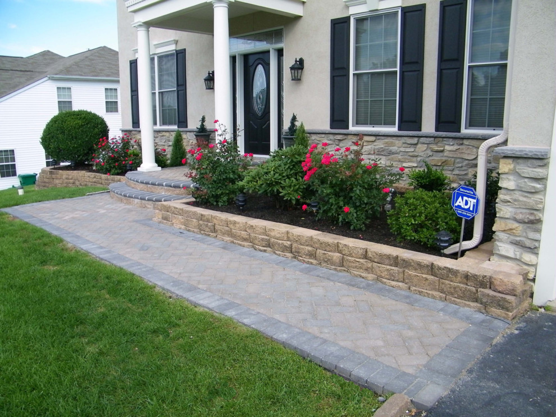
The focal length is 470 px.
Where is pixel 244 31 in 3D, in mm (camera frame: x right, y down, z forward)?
(-740, -3848, 10289)

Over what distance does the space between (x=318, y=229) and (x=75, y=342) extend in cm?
307

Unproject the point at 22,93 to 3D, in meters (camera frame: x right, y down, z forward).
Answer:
(-12.12, -5.48, 22.42)

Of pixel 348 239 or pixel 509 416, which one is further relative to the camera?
pixel 348 239

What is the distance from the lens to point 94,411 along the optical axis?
276 cm

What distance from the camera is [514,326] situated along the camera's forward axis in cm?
381

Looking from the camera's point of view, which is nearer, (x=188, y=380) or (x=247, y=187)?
(x=188, y=380)

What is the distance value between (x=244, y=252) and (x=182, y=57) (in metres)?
7.70

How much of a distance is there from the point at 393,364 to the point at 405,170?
4962 millimetres

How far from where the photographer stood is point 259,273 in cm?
509

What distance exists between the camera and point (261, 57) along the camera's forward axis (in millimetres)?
10227

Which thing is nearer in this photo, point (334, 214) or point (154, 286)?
point (154, 286)

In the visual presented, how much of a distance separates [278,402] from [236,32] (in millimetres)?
9218

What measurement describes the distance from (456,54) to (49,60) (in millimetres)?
25552

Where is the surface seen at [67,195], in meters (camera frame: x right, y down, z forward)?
(-4.67, -0.29, 10.46)

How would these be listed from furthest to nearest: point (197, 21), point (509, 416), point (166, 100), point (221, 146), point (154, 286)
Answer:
point (166, 100) → point (197, 21) → point (221, 146) → point (154, 286) → point (509, 416)

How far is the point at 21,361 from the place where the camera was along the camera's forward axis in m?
3.25

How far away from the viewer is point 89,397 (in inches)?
113

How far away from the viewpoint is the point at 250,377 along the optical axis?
3.07 m

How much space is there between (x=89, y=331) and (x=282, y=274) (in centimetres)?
206

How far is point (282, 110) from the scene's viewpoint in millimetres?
9945

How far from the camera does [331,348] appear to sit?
3.43 m

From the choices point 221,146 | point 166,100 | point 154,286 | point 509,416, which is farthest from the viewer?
point 166,100
